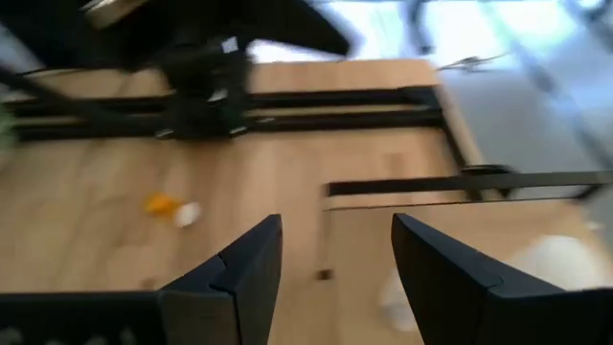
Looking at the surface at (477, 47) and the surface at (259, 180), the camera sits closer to the surface at (259, 180).
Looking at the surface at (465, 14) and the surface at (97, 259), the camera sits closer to the surface at (97, 259).
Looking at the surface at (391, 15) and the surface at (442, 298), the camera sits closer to the surface at (442, 298).
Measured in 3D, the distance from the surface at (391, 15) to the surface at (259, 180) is 2397 millimeters.
